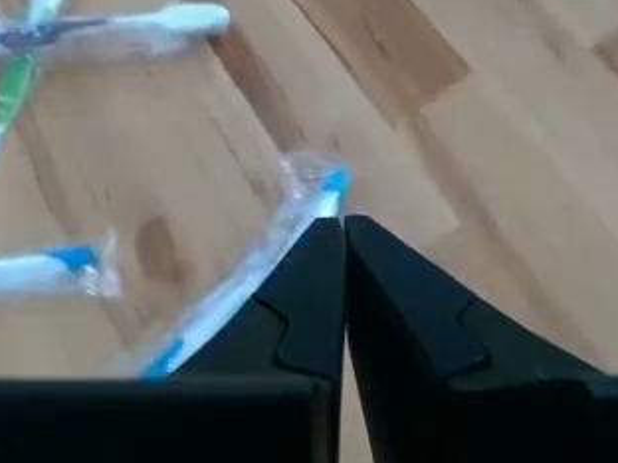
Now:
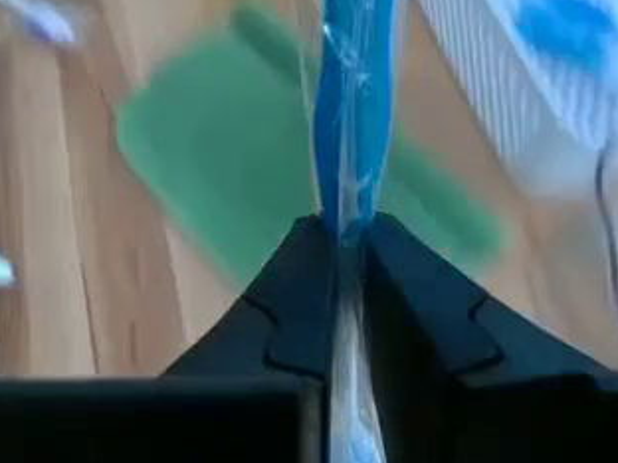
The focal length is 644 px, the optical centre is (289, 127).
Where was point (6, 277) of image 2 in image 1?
[222, 16]
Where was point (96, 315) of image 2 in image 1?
[322, 26]
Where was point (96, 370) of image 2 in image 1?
[347, 69]
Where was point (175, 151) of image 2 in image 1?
out of view
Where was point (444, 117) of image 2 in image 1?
out of view
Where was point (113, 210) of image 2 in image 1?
out of view
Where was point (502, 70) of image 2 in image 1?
out of view
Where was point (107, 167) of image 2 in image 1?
out of view
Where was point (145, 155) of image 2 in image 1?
out of view
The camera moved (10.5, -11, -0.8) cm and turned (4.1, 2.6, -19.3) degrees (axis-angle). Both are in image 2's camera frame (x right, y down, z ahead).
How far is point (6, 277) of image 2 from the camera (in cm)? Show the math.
Match in image 1: (222, 16)
Lens distortion: small
With the camera's turn undone = (222, 16) rotated by (-4.1, -2.6, 19.3) degrees = (226, 41)
Disparity in y = 41 - 277 = -236 px
Pixels from centre = 41 - 127 = -86 px
Depth = (focal length × move down - pixels from centre × move ahead) / disparity = (644 × (-11) - (-86) × (-0.8)) / (-236) = (-7084 - 68.8) / (-236) = -7152.8 / (-236) = 30.3 cm
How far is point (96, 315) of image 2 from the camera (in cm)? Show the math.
Match in image 1: (322, 26)
Lens distortion: small
With the camera's turn undone = (322, 26) rotated by (-4.1, -2.6, 19.3) degrees = (317, 84)
Disparity in y = 84 - 315 = -231 px
Pixels from centre = 84 - 127 = -43 px
Depth = (focal length × move down - pixels from centre × move ahead) / disparity = (644 × (-11) - (-43) × (-0.8)) / (-231) = (-7084 - 34.4) / (-231) = -7118.4 / (-231) = 30.8 cm
